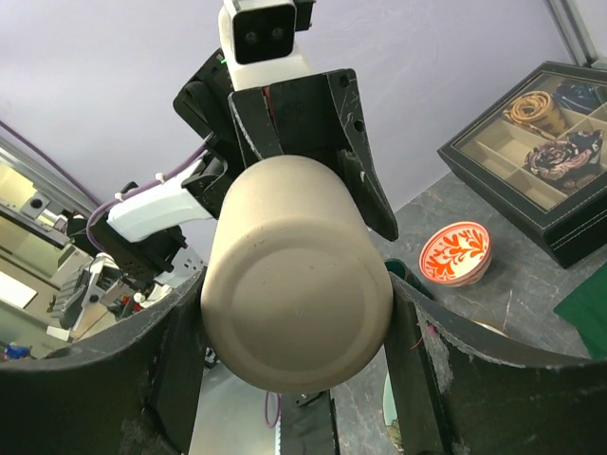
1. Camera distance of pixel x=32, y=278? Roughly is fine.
Roughly 4.09 m from the viewpoint.
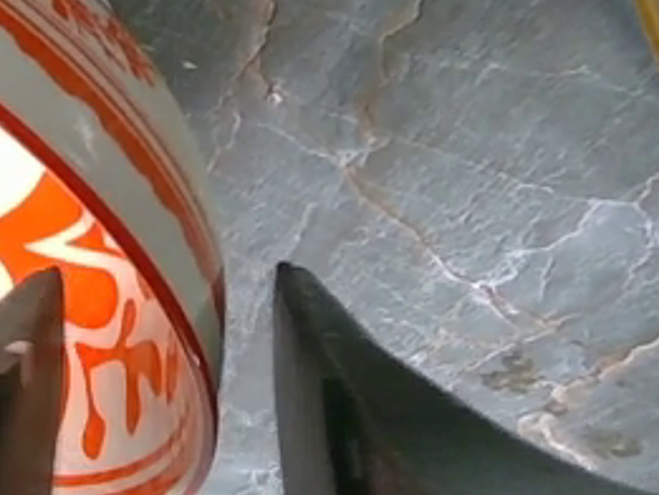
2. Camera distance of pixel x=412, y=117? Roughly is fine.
Roughly 0.15 m from the viewpoint.
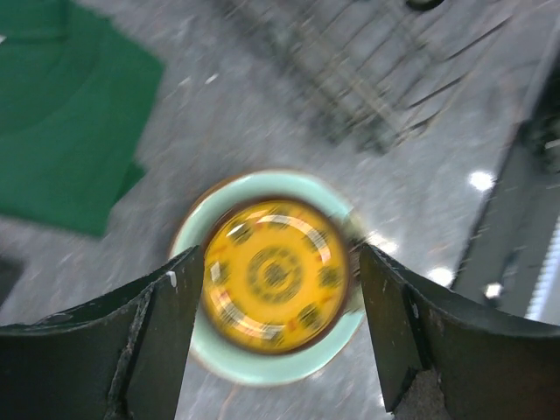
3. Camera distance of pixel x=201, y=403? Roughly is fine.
Roughly 0.33 m from the viewpoint.
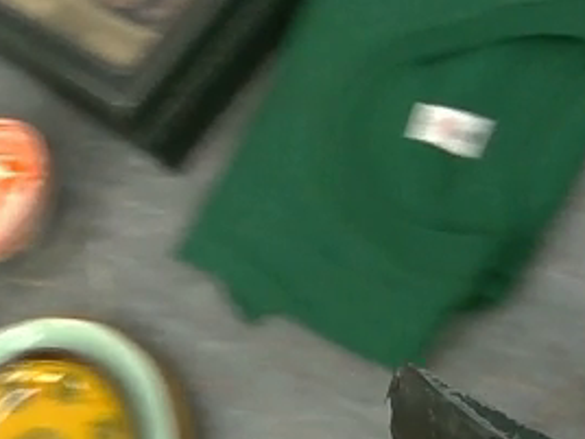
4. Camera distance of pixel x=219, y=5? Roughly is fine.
Roughly 0.55 m from the viewpoint.
